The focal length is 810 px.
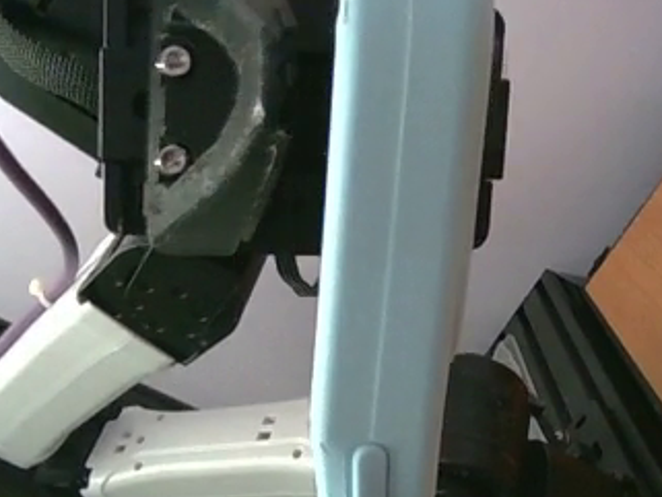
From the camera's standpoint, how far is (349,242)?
6.8cm

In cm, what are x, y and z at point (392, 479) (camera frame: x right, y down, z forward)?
(0.6, 2.1, 7.2)

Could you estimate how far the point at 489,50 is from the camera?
0.068 meters

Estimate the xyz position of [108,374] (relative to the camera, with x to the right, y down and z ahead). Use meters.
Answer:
(-0.106, 0.060, 0.385)

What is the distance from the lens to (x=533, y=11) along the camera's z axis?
63.7cm

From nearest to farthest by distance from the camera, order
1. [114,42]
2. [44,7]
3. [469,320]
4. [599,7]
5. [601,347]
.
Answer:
1. [114,42]
2. [44,7]
3. [601,347]
4. [599,7]
5. [469,320]

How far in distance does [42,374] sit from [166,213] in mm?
259

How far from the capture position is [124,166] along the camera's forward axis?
20.6 centimetres

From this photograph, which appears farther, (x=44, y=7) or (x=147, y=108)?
(x=44, y=7)

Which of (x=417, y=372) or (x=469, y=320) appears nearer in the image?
(x=417, y=372)

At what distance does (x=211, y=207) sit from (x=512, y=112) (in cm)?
53.8

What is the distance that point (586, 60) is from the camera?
648 mm

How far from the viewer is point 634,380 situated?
519mm

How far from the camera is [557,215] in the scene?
0.696 metres

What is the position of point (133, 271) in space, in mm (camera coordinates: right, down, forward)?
(-79, 9, 326)

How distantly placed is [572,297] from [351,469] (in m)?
0.614

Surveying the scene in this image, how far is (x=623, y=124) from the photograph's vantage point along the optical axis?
2.179 feet

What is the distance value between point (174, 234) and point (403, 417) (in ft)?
0.386

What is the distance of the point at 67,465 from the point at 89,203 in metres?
0.287

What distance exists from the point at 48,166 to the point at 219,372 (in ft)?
0.803

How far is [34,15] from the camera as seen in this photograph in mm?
259

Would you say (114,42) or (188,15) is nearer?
(188,15)

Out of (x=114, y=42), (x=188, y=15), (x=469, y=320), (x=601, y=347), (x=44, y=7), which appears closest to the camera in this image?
(x=188, y=15)
